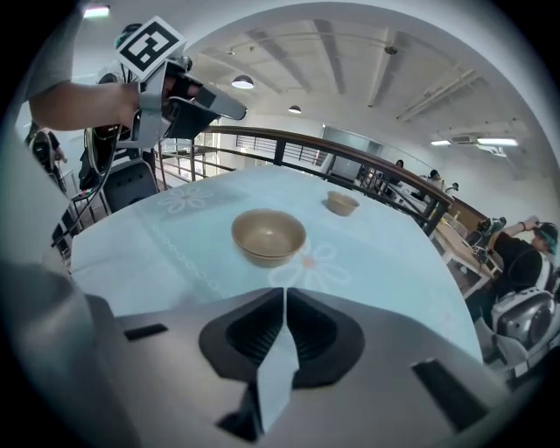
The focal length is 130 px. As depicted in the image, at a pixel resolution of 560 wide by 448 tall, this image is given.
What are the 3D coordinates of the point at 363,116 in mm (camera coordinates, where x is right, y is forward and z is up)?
(3293, 4050, 4547)

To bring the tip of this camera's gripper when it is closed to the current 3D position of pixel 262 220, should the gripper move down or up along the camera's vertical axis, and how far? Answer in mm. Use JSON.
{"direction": "up", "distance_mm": 64}

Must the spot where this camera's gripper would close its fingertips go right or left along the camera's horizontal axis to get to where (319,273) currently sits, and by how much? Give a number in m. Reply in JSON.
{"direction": "right", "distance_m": 0.067}

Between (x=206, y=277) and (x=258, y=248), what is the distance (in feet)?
0.311

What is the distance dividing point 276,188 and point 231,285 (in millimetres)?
394

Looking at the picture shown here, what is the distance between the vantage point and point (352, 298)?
178mm

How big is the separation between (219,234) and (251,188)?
0.837ft

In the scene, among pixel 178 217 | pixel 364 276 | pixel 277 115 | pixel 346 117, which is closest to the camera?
pixel 364 276

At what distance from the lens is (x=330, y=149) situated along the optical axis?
2.425ft

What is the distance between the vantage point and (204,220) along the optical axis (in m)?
0.264

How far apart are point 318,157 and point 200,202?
672.1 cm

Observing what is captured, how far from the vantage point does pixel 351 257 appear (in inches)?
10.11

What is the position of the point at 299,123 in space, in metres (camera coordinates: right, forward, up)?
(0.725, 5.251, 4.792)

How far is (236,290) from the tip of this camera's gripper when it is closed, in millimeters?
86

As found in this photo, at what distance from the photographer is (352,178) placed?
19.021 ft

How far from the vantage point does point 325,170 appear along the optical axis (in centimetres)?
479.8

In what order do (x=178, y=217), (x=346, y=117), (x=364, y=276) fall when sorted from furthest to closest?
(x=346, y=117), (x=178, y=217), (x=364, y=276)

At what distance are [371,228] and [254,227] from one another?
1.197 ft

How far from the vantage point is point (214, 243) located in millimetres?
219

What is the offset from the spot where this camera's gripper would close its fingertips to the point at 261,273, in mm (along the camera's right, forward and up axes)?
(-28, 86, -19)

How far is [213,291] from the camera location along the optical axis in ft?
0.498

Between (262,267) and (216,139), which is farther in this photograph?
(216,139)

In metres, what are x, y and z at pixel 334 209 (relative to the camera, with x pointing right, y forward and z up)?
(0.169, 0.423, 0.056)

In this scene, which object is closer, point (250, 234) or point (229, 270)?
point (229, 270)

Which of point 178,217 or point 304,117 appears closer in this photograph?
point 178,217

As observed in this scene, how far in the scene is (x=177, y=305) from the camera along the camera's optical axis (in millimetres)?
124

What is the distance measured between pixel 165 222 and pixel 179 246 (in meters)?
0.091
